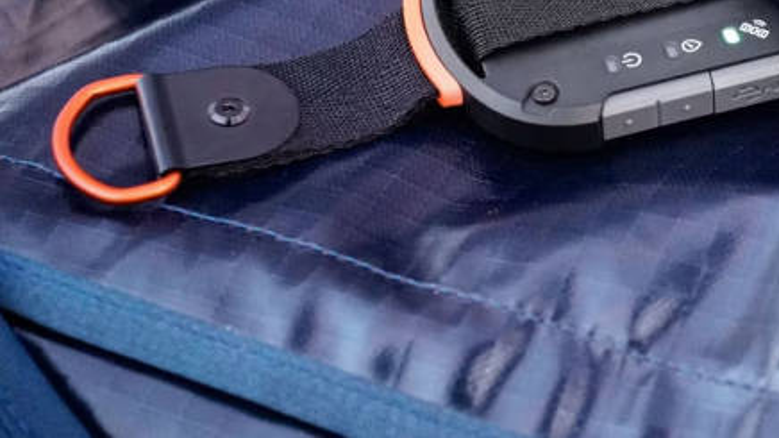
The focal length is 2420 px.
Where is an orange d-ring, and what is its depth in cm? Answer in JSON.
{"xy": [74, 165], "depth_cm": 43.1}
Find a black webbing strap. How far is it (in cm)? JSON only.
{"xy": [388, 63], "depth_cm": 44.8}
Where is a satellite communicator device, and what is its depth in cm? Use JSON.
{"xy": [492, 52], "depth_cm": 44.4}
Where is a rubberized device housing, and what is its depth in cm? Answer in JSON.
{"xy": [611, 50], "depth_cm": 44.7}
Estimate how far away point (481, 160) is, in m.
0.443
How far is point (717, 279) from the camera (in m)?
0.426
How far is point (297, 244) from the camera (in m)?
0.430
